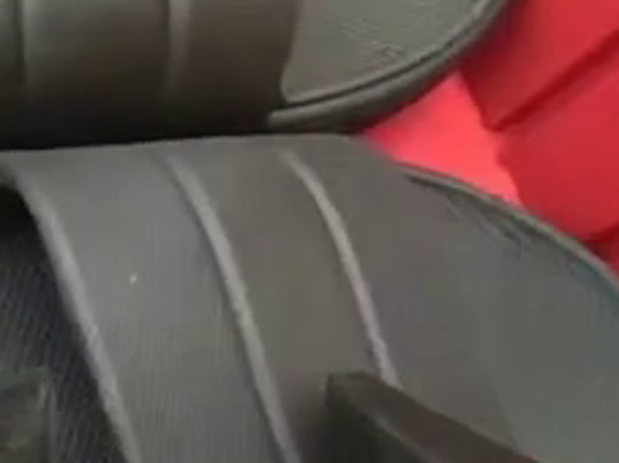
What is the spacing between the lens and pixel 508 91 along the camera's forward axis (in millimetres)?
205

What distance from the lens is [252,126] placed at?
15.8cm

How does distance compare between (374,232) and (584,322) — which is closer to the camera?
(374,232)

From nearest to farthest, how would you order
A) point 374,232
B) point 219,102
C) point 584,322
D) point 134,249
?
point 134,249
point 374,232
point 219,102
point 584,322

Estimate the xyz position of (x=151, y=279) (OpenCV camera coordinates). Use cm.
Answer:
(-1.9, 0.6, 10.4)

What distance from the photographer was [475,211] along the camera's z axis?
18.1cm

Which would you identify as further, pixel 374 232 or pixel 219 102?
pixel 219 102

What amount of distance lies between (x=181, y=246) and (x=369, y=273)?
0.028 meters

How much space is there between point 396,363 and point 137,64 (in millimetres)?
59

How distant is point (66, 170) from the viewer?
10.9cm

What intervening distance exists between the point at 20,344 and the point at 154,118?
4.3cm

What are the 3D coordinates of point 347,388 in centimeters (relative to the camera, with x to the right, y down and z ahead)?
(0.4, 1.7, 10.1)

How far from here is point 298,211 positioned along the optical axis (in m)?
0.121

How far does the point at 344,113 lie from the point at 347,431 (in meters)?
0.084

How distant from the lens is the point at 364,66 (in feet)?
0.555

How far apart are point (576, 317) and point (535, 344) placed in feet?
0.035

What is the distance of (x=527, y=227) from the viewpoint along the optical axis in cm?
18.4

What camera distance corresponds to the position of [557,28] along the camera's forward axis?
7.57 inches

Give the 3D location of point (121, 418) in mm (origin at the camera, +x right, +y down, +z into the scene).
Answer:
(-21, 21, 97)

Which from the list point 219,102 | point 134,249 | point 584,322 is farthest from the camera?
point 584,322

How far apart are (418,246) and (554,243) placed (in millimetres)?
61

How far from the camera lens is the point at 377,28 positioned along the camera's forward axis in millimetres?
172
